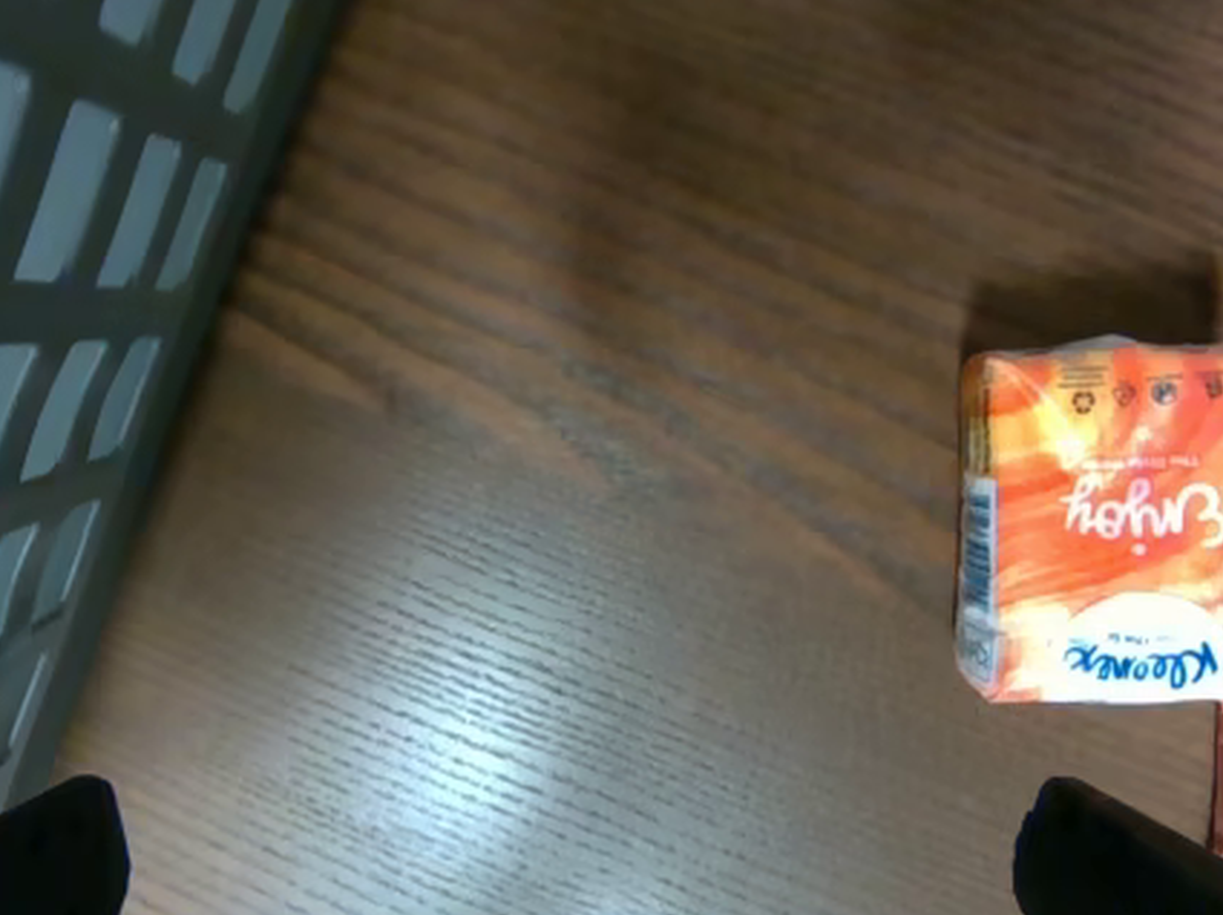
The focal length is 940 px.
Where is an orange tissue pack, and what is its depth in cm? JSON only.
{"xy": [1109, 421], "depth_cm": 18.9}
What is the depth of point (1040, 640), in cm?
19.2
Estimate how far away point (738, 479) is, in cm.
22.4
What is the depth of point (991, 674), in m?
0.20
